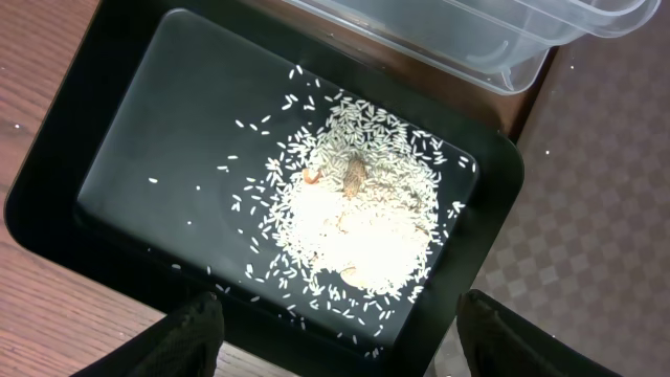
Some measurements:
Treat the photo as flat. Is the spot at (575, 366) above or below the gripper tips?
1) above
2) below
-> 2
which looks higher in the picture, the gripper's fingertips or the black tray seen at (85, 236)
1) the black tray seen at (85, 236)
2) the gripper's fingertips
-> 1
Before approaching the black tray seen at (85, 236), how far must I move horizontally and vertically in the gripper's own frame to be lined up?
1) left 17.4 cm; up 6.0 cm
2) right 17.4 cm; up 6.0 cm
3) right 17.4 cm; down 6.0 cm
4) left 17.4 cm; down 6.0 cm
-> 4
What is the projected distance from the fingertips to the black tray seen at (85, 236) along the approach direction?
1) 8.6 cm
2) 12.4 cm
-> 2
